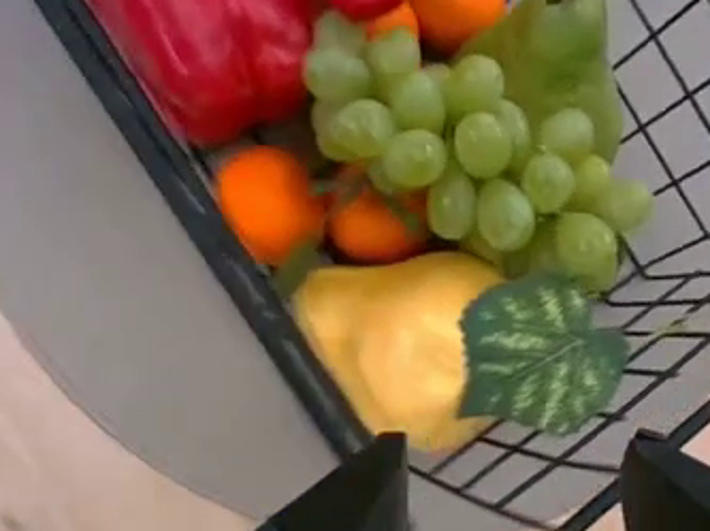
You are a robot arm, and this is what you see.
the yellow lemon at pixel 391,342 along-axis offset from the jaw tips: 11.2 cm
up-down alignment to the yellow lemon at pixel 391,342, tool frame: 2.4 cm down
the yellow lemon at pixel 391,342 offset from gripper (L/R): 3.2 cm left
